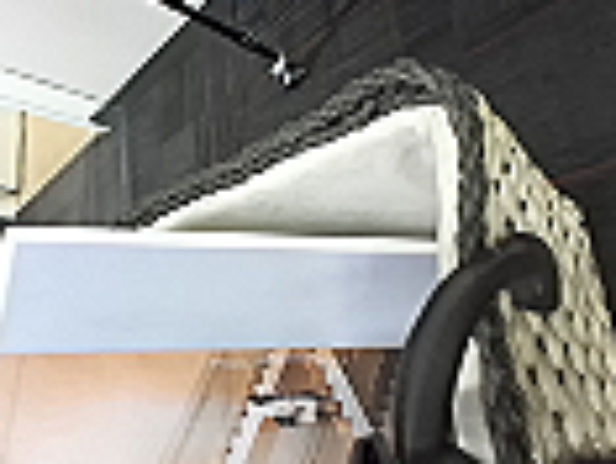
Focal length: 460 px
[INFO] further back: the point at [92, 181] or the point at [7, 160]: the point at [7, 160]
[INFO] range to the point at [144, 150]: 1.91 m
[INFO] deeper of the point at [71, 160] and the point at [329, 44]: the point at [71, 160]
[INFO] nearest pick (the point at [365, 65], the point at [160, 92]): the point at [365, 65]
